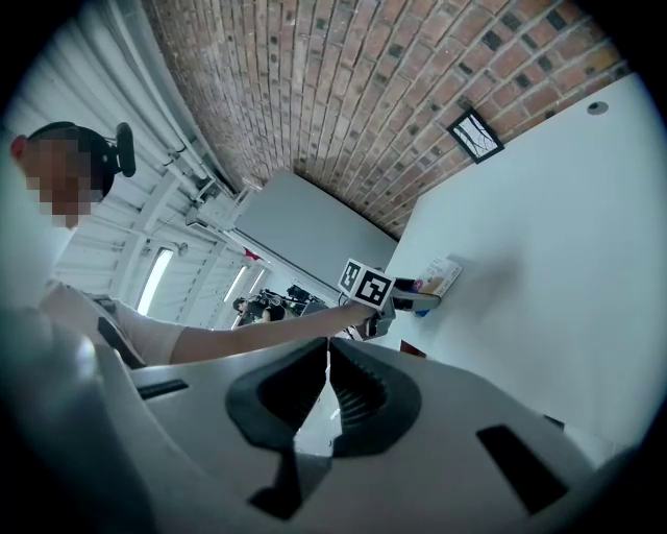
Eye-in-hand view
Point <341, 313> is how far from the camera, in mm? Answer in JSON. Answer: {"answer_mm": 305}
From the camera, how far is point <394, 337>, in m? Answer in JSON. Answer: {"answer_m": 0.362}
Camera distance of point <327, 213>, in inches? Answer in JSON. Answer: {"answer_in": 36.8}
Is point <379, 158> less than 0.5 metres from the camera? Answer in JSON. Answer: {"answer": false}
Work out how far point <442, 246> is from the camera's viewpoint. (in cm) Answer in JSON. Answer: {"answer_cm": 37.6}
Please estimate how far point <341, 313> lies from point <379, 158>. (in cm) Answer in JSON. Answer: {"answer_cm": 65.8}
